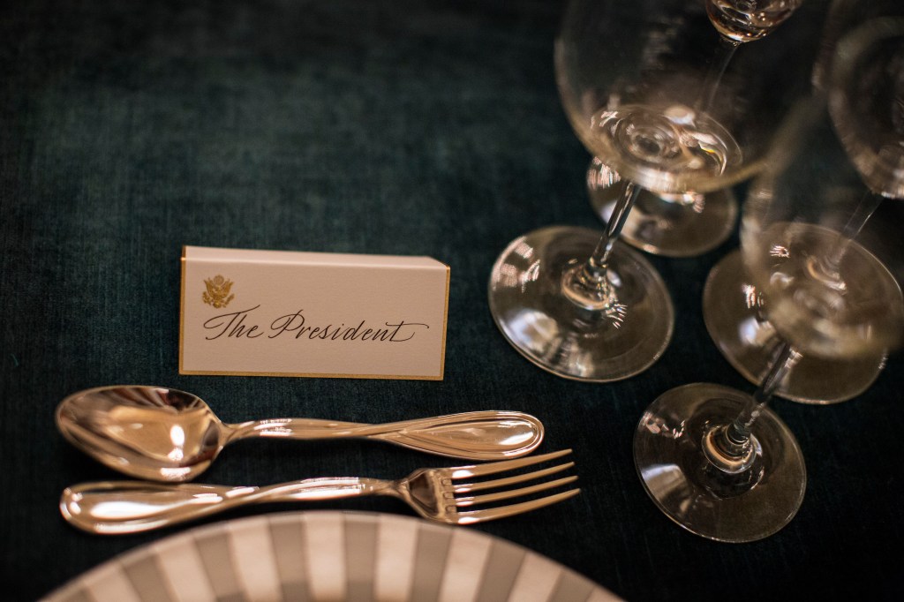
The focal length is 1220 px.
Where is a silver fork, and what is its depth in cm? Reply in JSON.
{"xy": [410, 489], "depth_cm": 41.4}
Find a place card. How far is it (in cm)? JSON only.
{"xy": [311, 313], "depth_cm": 43.7}
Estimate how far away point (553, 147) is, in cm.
56.1
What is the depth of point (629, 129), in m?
0.441
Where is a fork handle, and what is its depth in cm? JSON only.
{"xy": [190, 500], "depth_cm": 39.8}
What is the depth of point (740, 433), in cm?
45.2
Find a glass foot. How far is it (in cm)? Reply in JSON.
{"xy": [570, 321], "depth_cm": 49.2}
